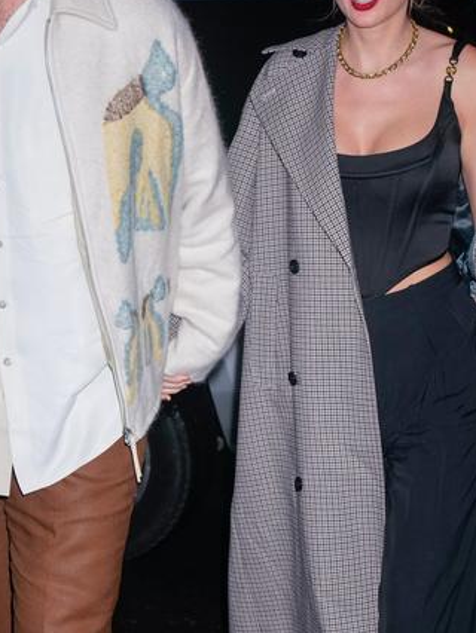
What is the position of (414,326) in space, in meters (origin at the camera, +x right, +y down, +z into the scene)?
(0.37, 0.02, 3.59)

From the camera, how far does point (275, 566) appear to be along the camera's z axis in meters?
3.80

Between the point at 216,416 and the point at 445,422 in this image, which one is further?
the point at 216,416

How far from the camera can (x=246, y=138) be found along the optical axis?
3.75 meters

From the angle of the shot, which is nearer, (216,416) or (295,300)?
(295,300)

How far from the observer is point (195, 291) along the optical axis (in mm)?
3260

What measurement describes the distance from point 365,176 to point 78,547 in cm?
106

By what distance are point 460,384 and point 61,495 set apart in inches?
39.7

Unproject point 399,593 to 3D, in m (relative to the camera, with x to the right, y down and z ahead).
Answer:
(0.34, 0.58, 3.60)

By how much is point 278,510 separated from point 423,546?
345 mm

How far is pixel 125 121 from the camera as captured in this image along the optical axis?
2.97m

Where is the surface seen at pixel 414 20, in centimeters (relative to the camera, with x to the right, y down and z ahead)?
(37, -63, 373)

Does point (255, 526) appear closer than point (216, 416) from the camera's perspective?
Yes

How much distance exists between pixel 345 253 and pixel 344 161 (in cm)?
20

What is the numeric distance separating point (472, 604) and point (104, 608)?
3.07 ft

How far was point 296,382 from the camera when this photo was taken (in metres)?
3.64

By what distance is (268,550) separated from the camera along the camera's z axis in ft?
12.4

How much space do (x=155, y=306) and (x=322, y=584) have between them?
88 centimetres

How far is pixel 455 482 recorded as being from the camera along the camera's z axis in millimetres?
3603

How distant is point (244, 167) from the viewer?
12.2 feet

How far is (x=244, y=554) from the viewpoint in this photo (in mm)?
3832
